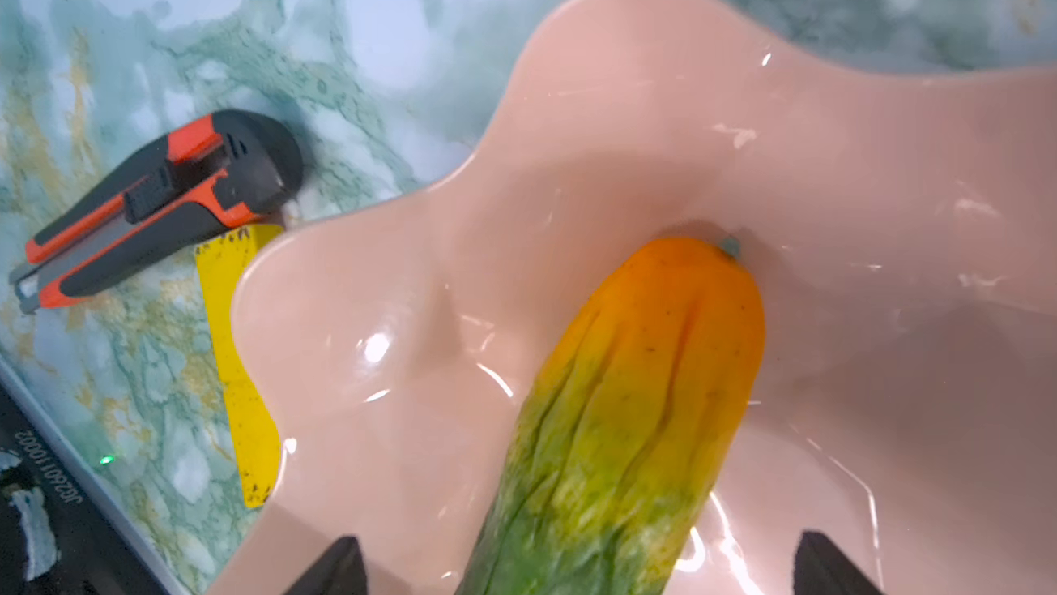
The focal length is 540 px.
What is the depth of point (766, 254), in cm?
12.9
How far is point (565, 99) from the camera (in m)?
0.110
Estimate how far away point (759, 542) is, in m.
0.149
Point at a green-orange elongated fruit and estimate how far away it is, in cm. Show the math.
Pixel: (633, 406)
Edges: (513, 439), (696, 517)
Size in the image = √((696 - 513)² + (517 - 439)²) = 199 px
True size ≈ 4.3 cm
Depth = focal length · true size / size in the image = 540 · 4.3 / 199 = 11.7 cm
